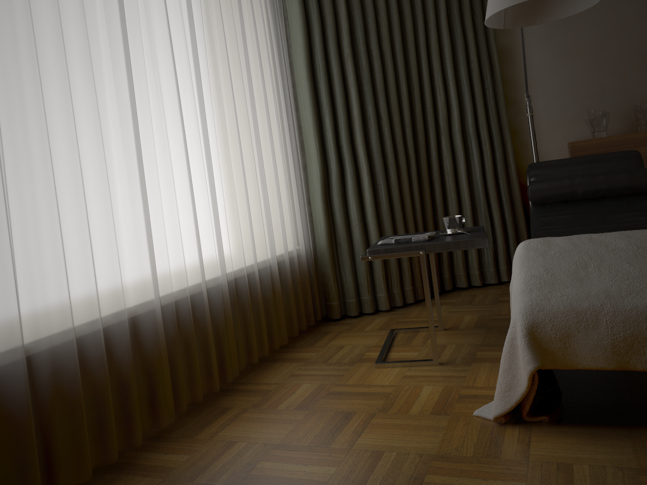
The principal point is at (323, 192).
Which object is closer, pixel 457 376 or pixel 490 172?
pixel 457 376

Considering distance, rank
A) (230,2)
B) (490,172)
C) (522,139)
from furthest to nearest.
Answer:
(522,139)
(490,172)
(230,2)

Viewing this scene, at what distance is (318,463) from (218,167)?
136 cm

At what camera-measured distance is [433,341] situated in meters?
2.37

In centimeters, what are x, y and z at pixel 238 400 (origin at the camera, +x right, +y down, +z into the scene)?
(-35, 85, 228)

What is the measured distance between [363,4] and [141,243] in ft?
7.38

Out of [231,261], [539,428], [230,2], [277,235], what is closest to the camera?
[539,428]

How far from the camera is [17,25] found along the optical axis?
166 centimetres

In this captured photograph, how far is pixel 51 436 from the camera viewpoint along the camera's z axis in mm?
1603

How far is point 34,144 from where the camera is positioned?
1660 mm

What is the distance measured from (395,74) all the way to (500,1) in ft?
4.80

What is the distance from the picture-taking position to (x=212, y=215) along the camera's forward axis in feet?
8.01

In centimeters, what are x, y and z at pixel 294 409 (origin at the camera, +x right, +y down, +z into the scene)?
(-11, 82, 210)

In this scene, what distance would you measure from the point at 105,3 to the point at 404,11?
7.14 ft

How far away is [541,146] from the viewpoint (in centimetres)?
402

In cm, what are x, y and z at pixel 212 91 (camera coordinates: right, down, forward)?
(-52, -47, 261)

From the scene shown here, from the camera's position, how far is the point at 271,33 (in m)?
3.20

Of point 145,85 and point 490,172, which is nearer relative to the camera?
point 145,85

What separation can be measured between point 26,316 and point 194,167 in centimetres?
96

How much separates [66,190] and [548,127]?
10.9 ft

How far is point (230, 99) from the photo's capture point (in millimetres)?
2699

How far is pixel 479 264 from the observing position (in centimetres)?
377
